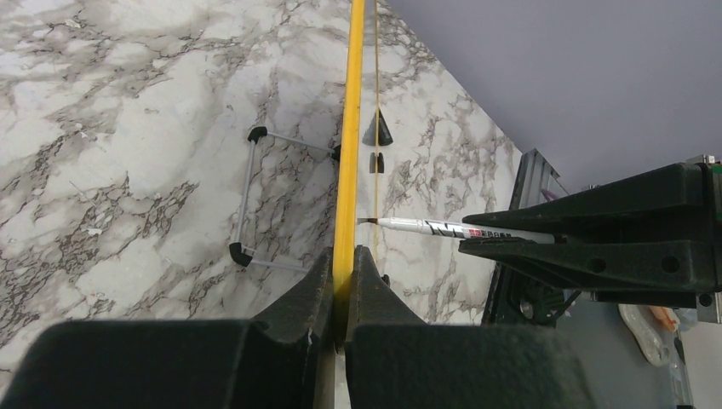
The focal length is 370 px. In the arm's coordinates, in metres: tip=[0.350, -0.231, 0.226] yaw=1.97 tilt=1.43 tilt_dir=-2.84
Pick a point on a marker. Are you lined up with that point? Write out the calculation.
Marker: at (432, 227)
Where the gripper would land if lowered vertically: (214, 342)
Error right in the picture ≈ 0.082 m
Error up in the picture ≈ 0.049 m
Picture right, in the arm's axes = (cos(yaw), sin(yaw)) = (cos(1.97), sin(1.97)) = (-0.389, 0.921)
Picture up, in the arm's axes = (-sin(yaw), cos(yaw)) = (-0.921, -0.389)
Move = error right × picture right + error up × picture up = 0.082 × (-0.389, 0.921) + 0.049 × (-0.921, -0.389) = (-0.077, 0.056) m
Target = tip + move = (0.350, -0.231) + (-0.077, 0.056) = (0.273, -0.175) m
Distance to move = √((-0.077)² + 0.056²) = 0.095 m
Lined up (within 0.02 m)? 0.095 ≥ 0.02, so no
